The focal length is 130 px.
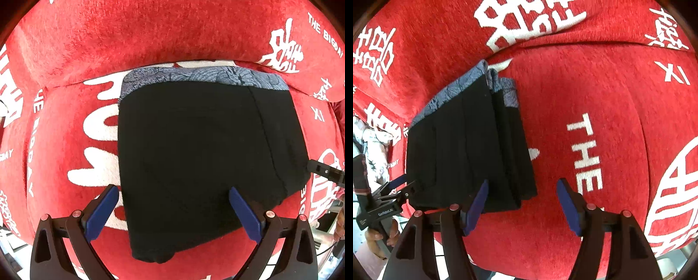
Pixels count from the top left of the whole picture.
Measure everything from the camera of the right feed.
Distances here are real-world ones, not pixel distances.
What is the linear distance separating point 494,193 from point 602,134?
0.487ft

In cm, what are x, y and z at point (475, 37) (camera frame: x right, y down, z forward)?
(-8.3, -19.1, 16.2)

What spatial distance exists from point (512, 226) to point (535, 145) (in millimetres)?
127

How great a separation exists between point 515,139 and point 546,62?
0.502 ft

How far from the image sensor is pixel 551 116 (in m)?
0.177

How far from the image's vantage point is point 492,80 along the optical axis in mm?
162

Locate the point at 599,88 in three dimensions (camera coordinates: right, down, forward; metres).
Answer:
(0.113, -0.085, 0.158)

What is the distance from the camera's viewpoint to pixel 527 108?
19.2cm

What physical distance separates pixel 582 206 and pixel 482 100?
6.35 inches

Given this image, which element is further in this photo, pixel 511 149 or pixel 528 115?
pixel 528 115

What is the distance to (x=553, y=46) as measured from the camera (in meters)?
0.196

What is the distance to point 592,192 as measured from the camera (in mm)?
142

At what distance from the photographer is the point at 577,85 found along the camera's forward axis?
17.1 cm

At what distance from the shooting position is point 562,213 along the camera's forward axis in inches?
5.98

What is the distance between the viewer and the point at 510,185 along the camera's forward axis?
13.1cm

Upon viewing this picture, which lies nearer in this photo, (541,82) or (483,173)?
(483,173)

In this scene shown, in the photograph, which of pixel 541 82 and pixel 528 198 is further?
pixel 541 82

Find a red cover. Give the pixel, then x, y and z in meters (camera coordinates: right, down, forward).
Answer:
[601, 86], at (0.117, -0.090, 0.158)
